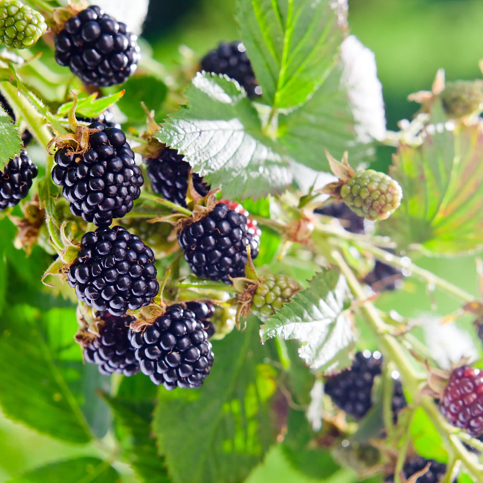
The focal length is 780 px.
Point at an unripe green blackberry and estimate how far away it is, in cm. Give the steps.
Pixel: (372, 194)
Edge pixels: (340, 188), (401, 200)
Span in pixels = √((401 - 340)² + (200 - 188)²) = 62 px
Physical span ≈ 1.5 cm
Depth = focal length × physical span / span in pixels = 780 × 1.5 / 62 = 18.9 cm
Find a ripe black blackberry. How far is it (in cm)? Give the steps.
Pixel: (100, 177)
Edge pixels: (97, 225), (102, 123)
Span in pixels = √((102 - 97)² + (225 - 123)²) = 102 px
Physical span ≈ 2.2 cm
Depth = focal length × physical span / span in pixels = 780 × 2.2 / 102 = 16.8 cm
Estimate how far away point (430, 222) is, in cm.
22.9
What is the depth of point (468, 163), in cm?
23.0
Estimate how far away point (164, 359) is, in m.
0.176
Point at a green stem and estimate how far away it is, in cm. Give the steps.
Pixel: (165, 203)
Edge pixels: (141, 194), (191, 214)
Span in pixels = √((191 - 141)² + (214 - 194)²) = 54 px
Physical span ≈ 1.2 cm
Depth = focal length × physical span / span in pixels = 780 × 1.2 / 54 = 17.3 cm
